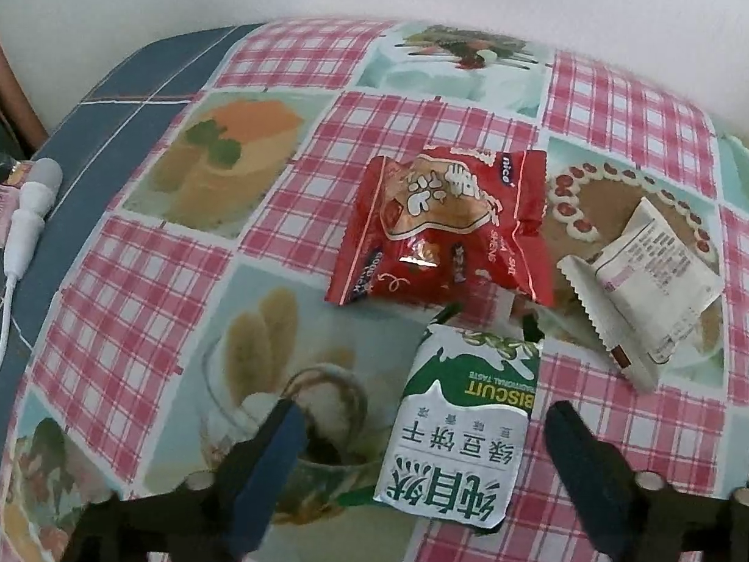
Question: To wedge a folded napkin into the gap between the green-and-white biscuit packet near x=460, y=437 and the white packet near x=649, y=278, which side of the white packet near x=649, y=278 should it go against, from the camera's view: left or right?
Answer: Left

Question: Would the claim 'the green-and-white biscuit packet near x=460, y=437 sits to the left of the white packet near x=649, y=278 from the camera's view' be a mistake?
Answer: No

